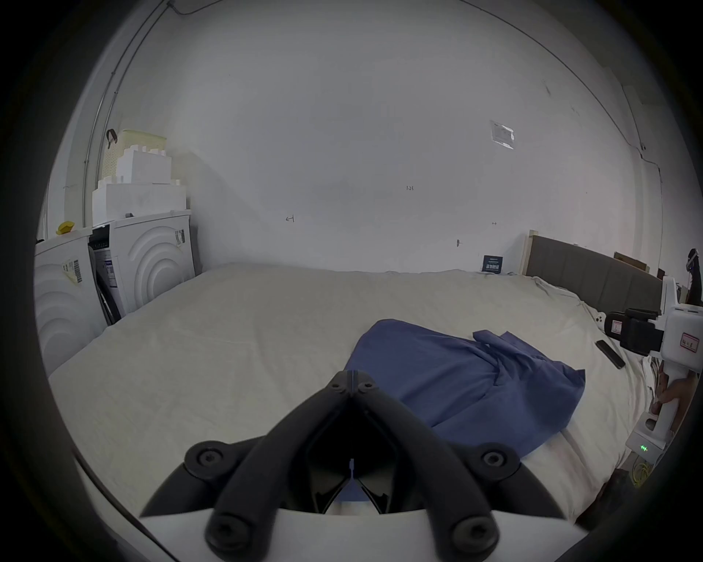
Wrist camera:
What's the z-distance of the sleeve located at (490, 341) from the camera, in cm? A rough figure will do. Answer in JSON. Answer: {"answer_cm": 43}
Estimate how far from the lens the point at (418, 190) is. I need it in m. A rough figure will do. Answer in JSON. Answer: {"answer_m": 1.03}
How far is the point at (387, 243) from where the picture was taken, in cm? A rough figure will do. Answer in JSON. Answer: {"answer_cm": 112}
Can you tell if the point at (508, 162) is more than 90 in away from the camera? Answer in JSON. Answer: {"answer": false}
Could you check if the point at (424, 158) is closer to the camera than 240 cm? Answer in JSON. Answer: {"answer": true}
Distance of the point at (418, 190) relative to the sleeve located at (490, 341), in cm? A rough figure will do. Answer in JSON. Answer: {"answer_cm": 89}
